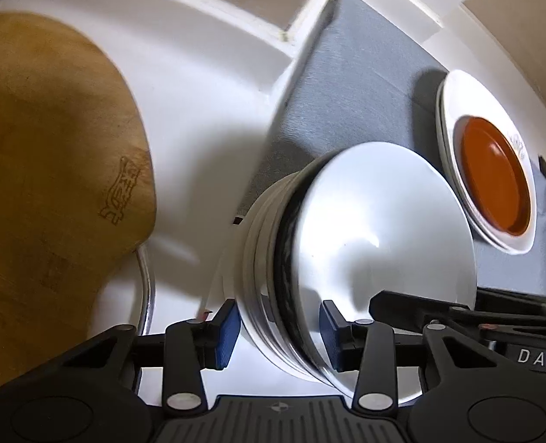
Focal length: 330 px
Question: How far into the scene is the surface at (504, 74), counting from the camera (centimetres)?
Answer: 42.6 cm.

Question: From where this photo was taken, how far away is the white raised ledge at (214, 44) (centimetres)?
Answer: 18.9 cm.

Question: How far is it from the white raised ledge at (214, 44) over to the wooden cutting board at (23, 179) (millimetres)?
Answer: 144 mm.

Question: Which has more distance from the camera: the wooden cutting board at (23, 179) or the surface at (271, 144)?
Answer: The surface at (271, 144).

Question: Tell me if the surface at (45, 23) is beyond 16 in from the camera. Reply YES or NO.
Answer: NO.

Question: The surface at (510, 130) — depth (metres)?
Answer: 0.339 m.

